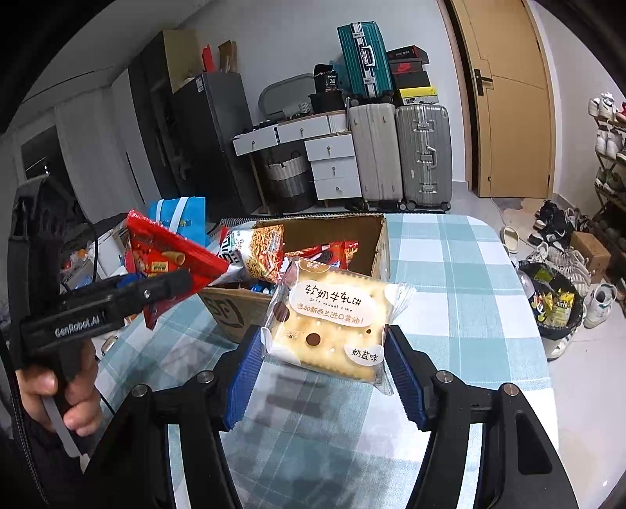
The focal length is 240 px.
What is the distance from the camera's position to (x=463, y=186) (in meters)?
2.092

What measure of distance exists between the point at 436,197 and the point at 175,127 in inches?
123.16

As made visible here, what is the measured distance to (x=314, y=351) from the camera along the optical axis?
0.103 meters

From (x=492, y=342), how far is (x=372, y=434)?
0.204 meters

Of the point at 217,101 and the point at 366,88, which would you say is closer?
the point at 366,88

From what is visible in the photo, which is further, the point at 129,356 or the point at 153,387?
the point at 129,356

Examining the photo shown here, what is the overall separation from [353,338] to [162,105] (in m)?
3.772

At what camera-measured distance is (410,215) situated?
1.969 ft

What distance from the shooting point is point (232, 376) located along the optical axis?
72 millimetres

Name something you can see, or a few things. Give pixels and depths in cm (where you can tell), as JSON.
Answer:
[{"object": "bin", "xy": [556, 309]}, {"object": "box", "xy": [376, 239]}, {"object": "blue-and-white check cloth", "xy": [462, 274], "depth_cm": 38.5}, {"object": "bag", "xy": [168, 255], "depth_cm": 17.0}]

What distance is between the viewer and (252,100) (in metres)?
2.338

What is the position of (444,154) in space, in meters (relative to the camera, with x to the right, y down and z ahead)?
(0.873, -0.843, 1.448)

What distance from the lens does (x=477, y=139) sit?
66.43 inches

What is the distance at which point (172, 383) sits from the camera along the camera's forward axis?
313 mm

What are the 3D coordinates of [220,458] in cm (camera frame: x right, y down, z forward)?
(-2.7, 4.9, 4.4)

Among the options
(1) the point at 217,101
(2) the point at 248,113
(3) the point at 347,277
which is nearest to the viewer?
(3) the point at 347,277

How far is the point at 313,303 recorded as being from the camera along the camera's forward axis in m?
0.114

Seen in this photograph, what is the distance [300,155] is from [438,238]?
2092 mm
